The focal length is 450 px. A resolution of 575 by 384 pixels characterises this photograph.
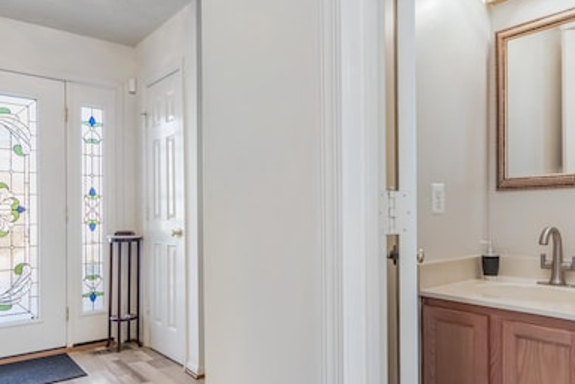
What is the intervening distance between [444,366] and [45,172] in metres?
3.23

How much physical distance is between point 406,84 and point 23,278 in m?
3.46

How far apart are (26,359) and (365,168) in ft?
11.7

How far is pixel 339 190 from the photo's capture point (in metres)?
0.93

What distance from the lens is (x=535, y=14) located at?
198 centimetres

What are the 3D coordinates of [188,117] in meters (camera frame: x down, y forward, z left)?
(-0.51, 3.18, 0.67)

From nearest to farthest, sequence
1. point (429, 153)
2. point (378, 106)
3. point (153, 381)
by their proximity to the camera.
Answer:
point (378, 106)
point (429, 153)
point (153, 381)

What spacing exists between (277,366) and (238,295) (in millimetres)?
244

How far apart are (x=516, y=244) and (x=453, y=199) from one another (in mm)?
394

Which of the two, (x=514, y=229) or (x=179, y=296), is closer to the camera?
(x=514, y=229)

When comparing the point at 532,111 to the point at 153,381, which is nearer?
the point at 532,111

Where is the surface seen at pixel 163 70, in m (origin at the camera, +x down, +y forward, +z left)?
(-0.92, 3.56, 0.93)

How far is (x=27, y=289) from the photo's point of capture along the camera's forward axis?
138 inches

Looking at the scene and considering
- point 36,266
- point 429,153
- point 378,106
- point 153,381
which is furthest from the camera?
point 36,266

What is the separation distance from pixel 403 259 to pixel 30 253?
11.0 feet

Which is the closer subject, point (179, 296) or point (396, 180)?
point (396, 180)

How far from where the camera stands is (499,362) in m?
1.48

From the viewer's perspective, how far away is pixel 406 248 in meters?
1.00

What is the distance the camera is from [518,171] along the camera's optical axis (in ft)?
6.58

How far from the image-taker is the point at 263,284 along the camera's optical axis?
1152 mm

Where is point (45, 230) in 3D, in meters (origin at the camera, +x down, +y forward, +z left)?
(0.31, 3.56, 1.84)

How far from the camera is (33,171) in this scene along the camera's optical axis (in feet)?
11.6

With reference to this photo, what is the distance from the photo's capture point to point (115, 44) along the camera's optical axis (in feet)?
13.0
